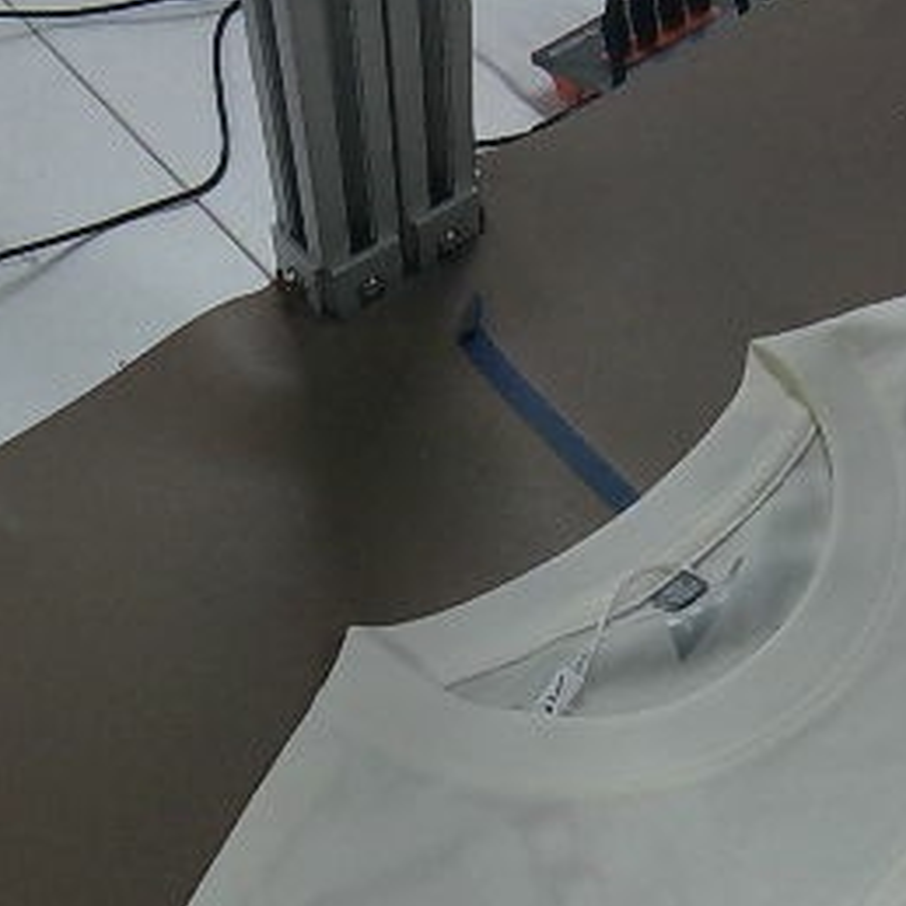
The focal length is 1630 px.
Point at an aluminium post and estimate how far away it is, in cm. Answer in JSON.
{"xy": [348, 57], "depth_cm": 46.0}
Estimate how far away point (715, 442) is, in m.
0.52
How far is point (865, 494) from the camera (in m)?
0.50
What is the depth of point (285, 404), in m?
0.53
